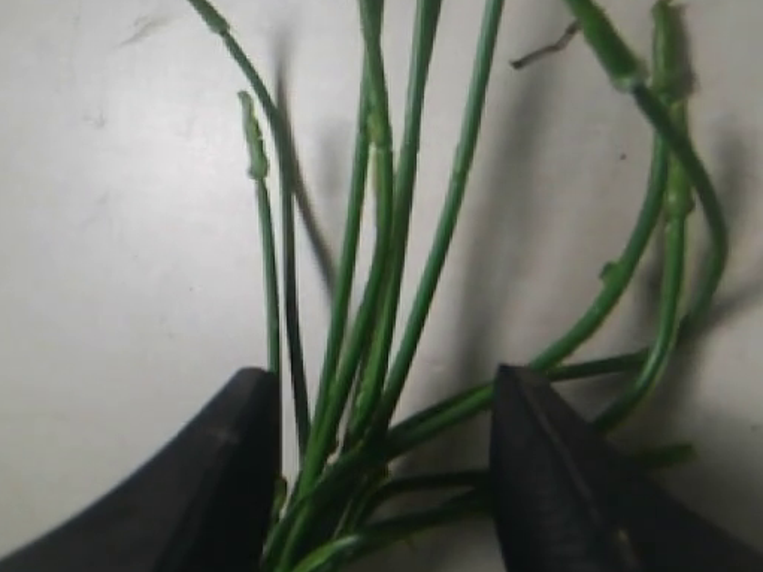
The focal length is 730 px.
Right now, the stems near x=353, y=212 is 4.9 cm from the gripper tips.
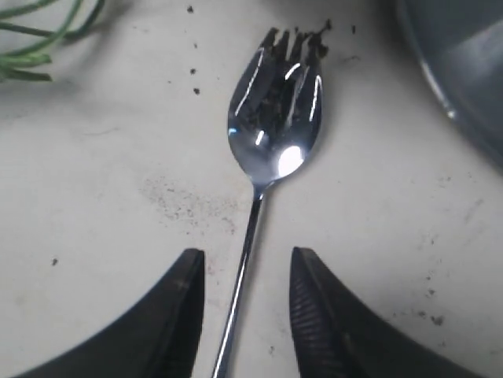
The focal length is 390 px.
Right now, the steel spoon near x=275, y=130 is 6.2 cm from the gripper tips.
